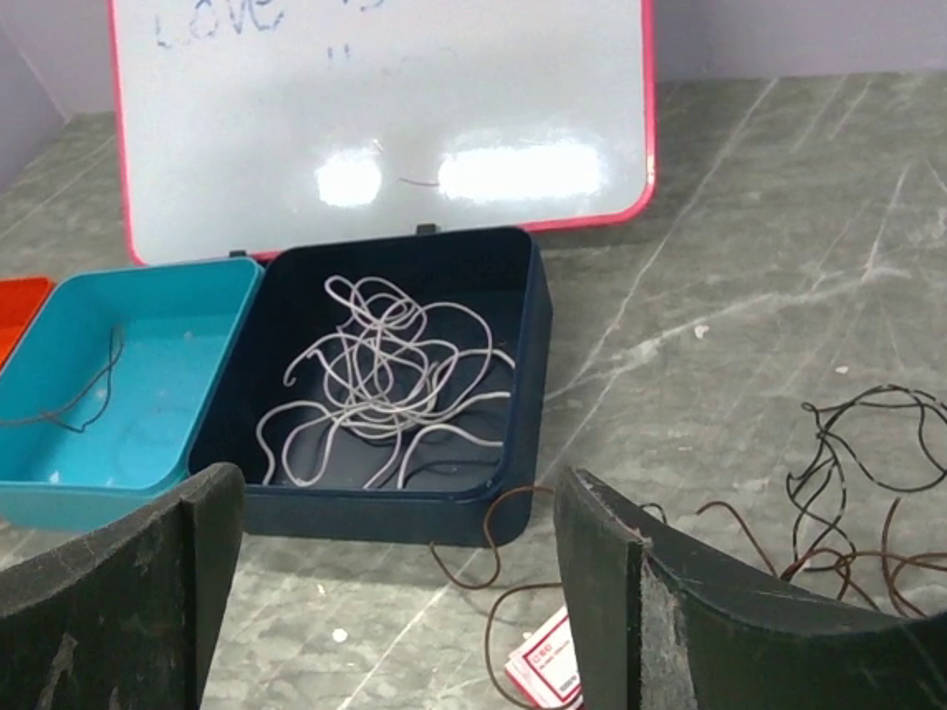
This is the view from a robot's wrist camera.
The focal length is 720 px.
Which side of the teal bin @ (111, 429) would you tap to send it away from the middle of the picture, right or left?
Right.
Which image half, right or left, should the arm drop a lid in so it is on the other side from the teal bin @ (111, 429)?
Right.
